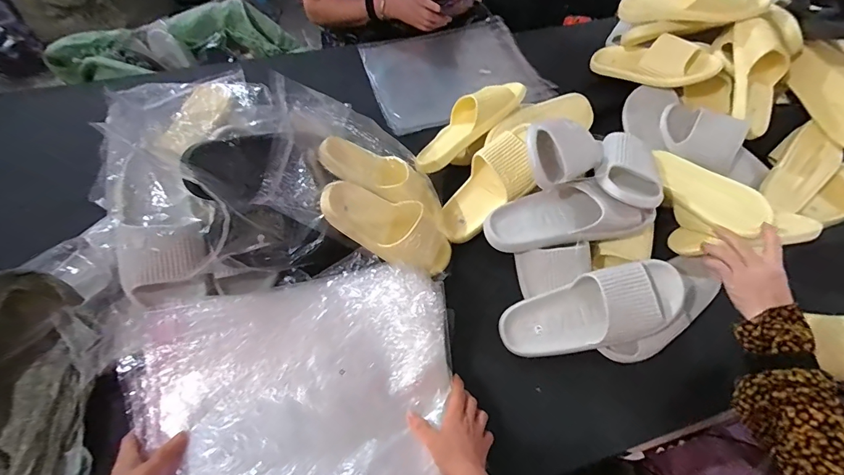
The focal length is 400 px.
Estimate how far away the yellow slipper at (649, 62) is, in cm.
84.9
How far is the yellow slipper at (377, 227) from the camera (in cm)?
64.6
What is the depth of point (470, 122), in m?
0.730
